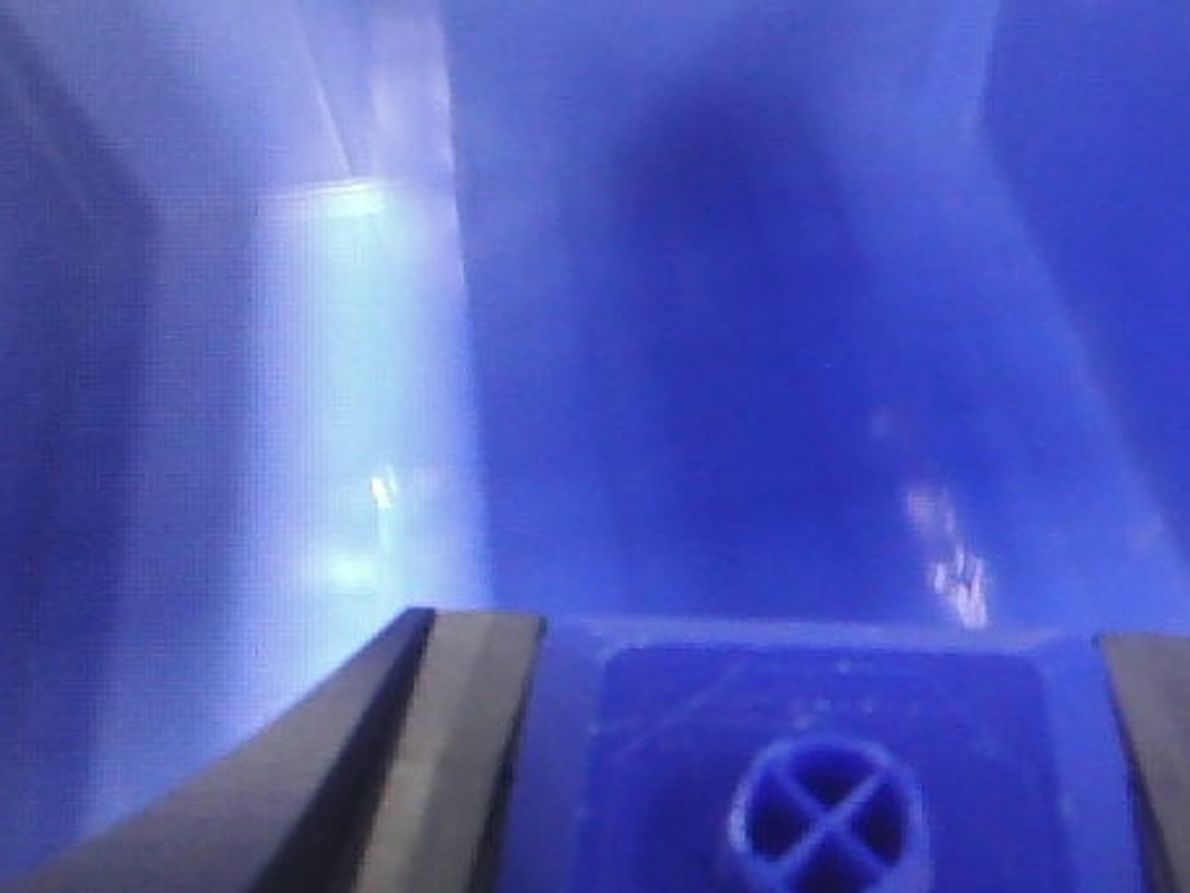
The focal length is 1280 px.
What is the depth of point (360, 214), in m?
0.416
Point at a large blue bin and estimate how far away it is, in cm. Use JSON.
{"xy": [1084, 251], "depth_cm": 37.0}
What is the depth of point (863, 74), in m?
0.422
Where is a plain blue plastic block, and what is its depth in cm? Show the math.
Pixel: (837, 855)
Endpoints: (506, 869), (1136, 869)
Span in the image = 1136 - 506 = 630 px
Physical span ≈ 3.8 cm
Distance from the camera = focal length · physical span / span in the image = 1280 · 3.8 / 630 = 7.7 cm
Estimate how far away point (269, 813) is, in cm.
7.6
